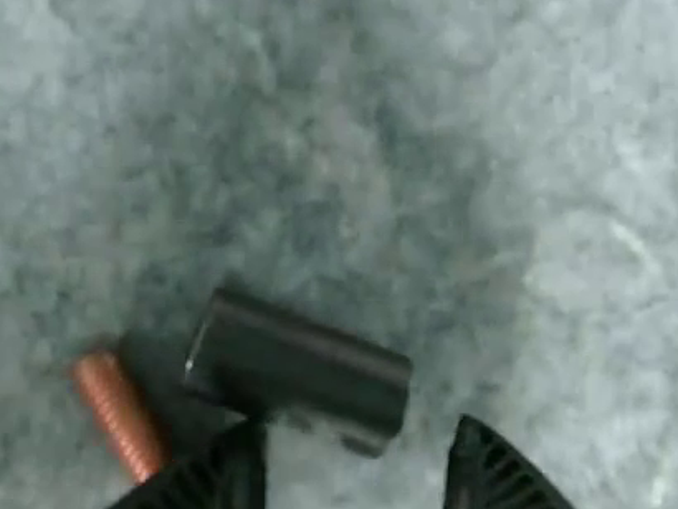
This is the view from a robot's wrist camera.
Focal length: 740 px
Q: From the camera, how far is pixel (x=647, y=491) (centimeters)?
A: I'd estimate 13.3 centimeters.
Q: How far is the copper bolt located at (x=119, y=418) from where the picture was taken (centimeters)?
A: Roughly 11.4 centimeters.
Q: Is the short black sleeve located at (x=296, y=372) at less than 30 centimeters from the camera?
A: yep
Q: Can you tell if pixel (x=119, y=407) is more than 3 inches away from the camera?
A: yep
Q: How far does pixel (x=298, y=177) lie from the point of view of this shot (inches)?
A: The camera is 5.0 inches from pixel (x=298, y=177).
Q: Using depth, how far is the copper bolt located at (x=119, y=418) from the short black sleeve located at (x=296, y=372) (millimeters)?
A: About 28 millimeters, straight-line.
